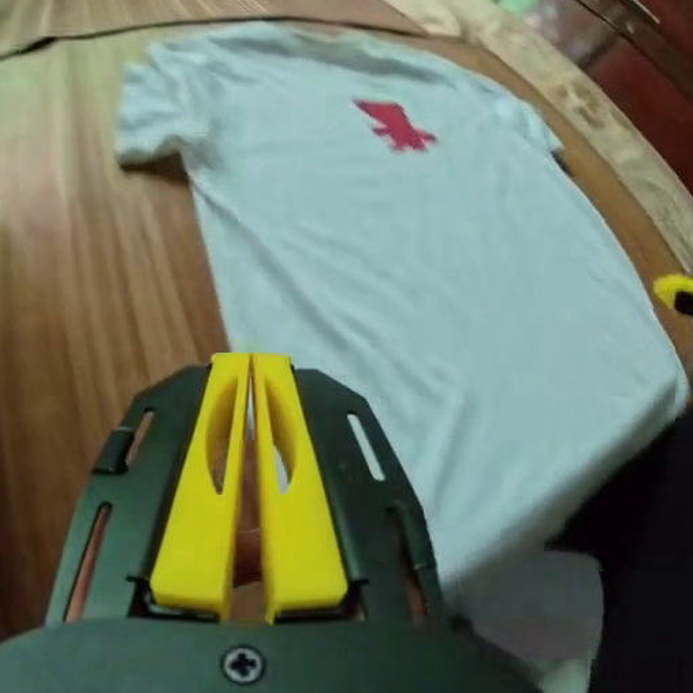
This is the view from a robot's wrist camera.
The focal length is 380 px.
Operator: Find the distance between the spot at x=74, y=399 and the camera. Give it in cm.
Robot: 23.1 cm.
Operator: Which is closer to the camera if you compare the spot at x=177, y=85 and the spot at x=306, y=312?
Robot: The spot at x=306, y=312.
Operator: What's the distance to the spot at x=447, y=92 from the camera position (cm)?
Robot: 62.4 cm.
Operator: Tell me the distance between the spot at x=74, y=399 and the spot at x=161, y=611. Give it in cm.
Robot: 24.4 cm.
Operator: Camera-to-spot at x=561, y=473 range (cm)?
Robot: 35.3 cm.
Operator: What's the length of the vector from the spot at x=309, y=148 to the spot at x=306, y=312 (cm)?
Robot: 22.7 cm.
